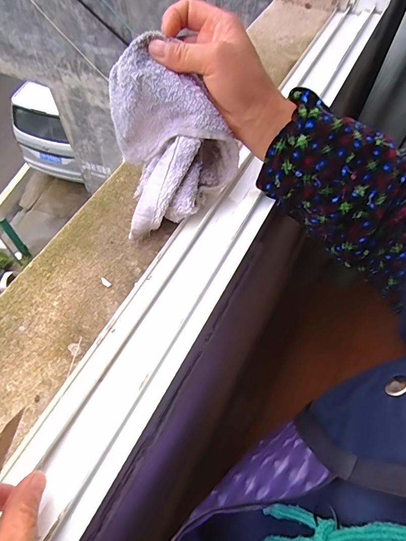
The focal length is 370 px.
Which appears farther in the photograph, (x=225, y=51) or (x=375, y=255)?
(x=375, y=255)

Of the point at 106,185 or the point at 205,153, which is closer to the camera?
the point at 205,153

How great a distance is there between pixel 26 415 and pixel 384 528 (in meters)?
0.235

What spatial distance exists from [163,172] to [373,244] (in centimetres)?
19.4

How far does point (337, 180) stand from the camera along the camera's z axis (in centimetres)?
29.7

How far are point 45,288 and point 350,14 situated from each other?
0.585m

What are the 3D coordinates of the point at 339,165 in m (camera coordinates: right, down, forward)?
(0.108, -0.084, 0.293)

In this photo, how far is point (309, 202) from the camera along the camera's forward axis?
319mm

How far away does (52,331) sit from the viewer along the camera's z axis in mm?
303

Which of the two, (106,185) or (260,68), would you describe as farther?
(106,185)

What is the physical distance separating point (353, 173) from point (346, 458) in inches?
8.17

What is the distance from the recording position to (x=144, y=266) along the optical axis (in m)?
0.339

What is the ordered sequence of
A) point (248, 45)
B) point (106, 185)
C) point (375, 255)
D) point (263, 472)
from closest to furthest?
point (263, 472) < point (248, 45) < point (375, 255) < point (106, 185)

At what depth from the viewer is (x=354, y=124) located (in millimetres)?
307

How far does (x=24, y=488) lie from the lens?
211 mm

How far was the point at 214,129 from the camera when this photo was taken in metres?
0.303

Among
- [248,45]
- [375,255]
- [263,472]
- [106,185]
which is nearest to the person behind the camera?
[263,472]

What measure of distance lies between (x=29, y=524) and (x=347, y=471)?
17.2 cm

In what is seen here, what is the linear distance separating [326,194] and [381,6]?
0.421 metres

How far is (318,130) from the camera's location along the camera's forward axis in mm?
287

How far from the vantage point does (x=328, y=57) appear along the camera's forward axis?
575mm

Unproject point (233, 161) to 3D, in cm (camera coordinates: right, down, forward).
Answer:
(2.7, -9.8, 33.2)

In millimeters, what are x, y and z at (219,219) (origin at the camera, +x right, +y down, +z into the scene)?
(16, -49, 356)
